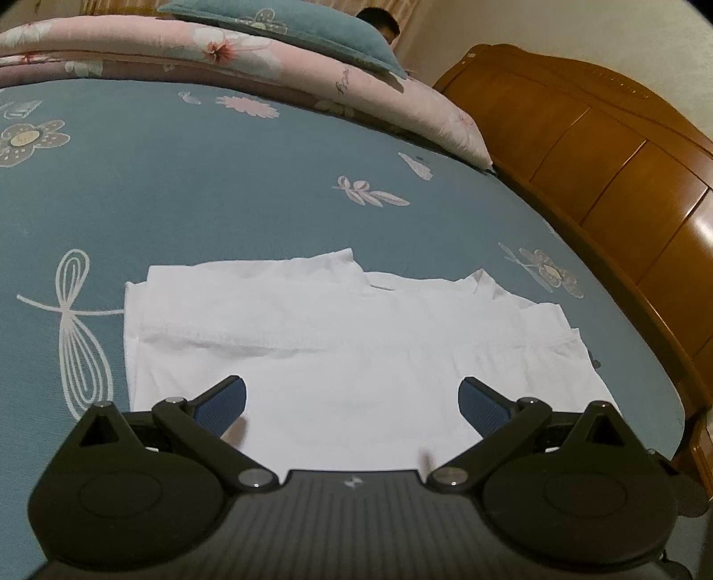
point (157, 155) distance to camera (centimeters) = 32.9
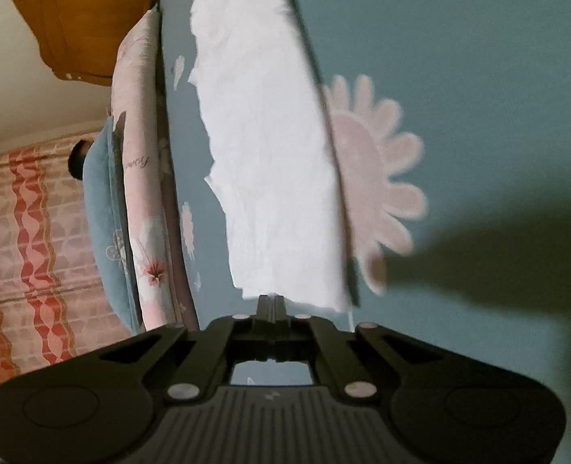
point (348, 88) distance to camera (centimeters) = 16.9
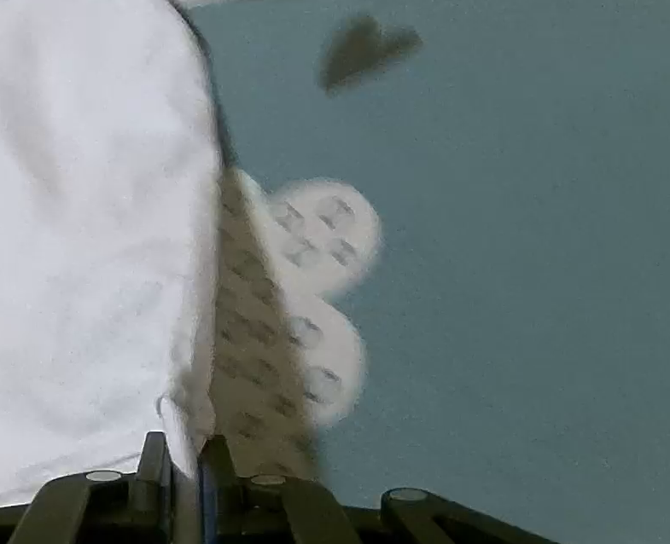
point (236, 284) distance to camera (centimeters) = 20.3
